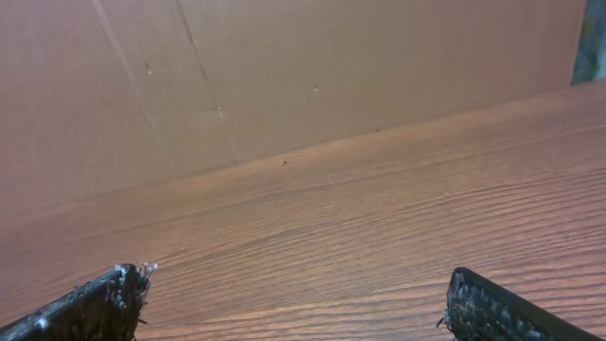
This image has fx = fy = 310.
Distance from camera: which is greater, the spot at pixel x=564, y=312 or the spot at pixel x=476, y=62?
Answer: the spot at pixel x=476, y=62
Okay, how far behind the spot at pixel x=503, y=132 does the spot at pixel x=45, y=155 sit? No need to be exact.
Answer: about 16 cm
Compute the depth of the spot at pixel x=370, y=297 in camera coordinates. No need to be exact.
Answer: about 29 cm
